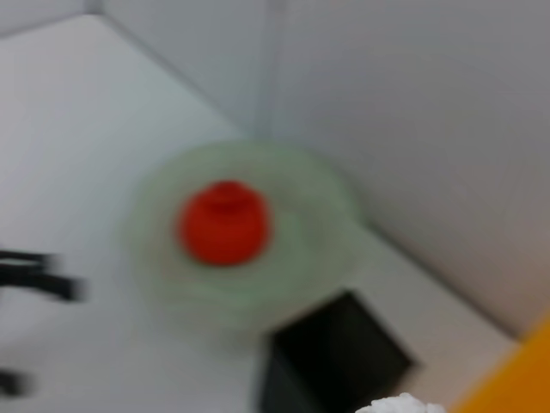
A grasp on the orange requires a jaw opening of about 9cm.
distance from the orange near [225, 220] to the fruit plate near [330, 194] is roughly 12cm
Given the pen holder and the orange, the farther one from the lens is the orange.
